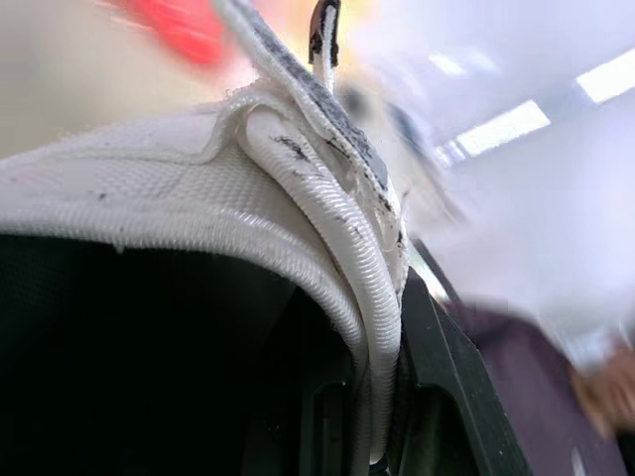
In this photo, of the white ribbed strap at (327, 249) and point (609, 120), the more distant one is point (609, 120).
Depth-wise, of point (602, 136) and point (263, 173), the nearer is point (263, 173).
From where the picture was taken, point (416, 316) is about 3 inches away.
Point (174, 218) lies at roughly 2 inches from the camera.
